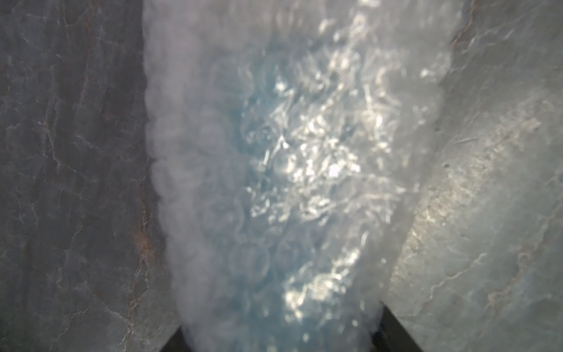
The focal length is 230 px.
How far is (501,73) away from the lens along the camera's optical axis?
9.5cm

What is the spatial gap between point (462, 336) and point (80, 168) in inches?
9.32

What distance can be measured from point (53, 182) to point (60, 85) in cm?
5.9

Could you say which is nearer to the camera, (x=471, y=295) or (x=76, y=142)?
(x=471, y=295)

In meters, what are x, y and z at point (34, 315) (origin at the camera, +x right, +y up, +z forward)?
(-0.191, -0.100, 0.182)

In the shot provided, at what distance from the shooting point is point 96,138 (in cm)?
13.8

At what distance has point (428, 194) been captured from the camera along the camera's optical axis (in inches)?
4.34

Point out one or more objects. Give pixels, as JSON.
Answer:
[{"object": "blue tint", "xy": [256, 120]}]

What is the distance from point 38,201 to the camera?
157 mm

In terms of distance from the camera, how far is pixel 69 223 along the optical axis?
0.16 meters

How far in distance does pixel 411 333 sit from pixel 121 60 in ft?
0.69

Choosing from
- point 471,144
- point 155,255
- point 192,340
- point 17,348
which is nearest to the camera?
point 192,340

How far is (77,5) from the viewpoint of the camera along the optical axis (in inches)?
4.84

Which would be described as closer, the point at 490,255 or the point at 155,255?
the point at 490,255

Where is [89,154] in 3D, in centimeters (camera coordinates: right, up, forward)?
(-11.7, 1.3, 14.1)

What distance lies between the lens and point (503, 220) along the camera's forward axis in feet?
0.35

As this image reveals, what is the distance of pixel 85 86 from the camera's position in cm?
13.2

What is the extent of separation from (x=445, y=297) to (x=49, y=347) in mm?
284
